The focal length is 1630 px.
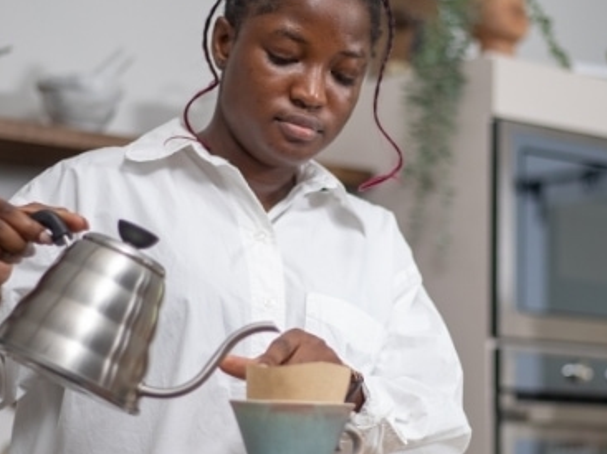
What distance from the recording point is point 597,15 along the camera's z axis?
14.0ft

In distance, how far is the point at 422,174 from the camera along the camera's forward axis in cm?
335

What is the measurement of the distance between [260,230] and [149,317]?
54 cm

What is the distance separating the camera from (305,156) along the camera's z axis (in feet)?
5.53

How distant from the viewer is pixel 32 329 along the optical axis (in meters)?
1.16

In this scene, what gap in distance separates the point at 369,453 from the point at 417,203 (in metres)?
1.93

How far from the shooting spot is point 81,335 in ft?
3.78

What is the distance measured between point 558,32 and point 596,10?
0.53 feet

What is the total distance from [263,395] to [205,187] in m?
0.55

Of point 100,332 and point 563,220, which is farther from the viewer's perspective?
point 563,220

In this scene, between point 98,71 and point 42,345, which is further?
point 98,71

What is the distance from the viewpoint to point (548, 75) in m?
3.43

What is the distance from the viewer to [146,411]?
1.63 meters

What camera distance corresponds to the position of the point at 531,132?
11.1 ft

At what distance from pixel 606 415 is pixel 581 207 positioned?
446 millimetres

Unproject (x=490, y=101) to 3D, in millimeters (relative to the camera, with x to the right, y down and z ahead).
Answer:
(385, -259, 3343)

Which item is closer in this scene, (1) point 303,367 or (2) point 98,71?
(1) point 303,367

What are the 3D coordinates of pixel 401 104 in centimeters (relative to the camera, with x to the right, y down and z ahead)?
(21, -26, 346)

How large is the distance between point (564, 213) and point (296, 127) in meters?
1.86

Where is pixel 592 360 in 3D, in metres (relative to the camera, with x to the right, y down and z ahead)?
(0.61, 0.28, 3.39)

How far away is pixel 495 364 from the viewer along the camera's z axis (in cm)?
326
